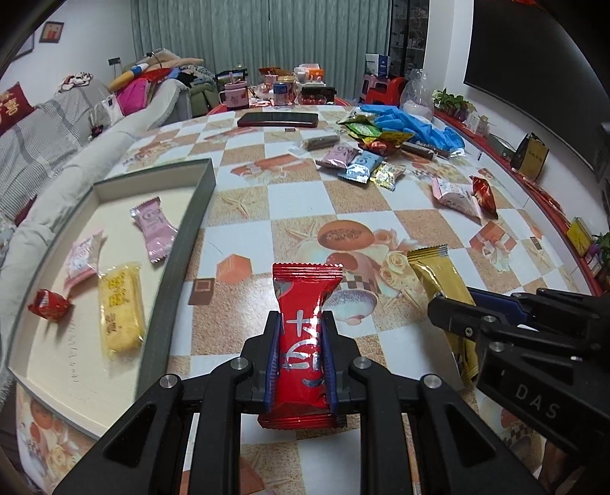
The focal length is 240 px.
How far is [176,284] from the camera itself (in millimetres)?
160

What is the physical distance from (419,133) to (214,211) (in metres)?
0.382

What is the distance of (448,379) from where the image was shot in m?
0.125

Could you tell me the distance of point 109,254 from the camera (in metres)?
0.189

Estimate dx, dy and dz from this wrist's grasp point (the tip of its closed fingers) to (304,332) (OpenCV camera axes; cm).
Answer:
(0.2, -0.2, -2.7)

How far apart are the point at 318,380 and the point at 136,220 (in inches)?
9.52

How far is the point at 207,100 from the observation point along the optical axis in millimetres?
1827

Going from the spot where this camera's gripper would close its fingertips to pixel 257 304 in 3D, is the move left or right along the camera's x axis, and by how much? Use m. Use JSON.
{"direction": "left", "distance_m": 0.030}

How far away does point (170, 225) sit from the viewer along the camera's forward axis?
196mm

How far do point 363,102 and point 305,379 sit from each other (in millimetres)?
3291

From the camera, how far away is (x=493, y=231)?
22.1 centimetres

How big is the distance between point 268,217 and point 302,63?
3164 mm

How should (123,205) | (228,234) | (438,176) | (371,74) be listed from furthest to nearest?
(371,74)
(438,176)
(123,205)
(228,234)

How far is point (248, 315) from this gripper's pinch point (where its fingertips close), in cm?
4.6

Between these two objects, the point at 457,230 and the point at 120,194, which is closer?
the point at 457,230

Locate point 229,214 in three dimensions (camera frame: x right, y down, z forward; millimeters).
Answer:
(-72, -47, 230)

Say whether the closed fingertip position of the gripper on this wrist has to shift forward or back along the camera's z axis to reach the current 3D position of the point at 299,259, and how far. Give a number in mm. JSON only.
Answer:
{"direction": "forward", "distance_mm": 62}

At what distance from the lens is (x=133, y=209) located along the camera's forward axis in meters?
0.212

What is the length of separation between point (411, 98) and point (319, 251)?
232.1 cm

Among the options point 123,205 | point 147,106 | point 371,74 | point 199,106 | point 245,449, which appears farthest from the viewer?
point 371,74

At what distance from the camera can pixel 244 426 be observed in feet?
0.365

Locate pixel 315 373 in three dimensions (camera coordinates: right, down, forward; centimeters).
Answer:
(0.7, 4.9, 9.3)

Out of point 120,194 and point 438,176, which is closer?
point 120,194

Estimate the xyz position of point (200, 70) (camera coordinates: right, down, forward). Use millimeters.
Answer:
(-1029, -1978, 1670)

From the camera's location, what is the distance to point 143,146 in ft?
1.258

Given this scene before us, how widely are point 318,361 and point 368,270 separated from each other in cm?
10.7

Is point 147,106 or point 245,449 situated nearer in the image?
point 245,449
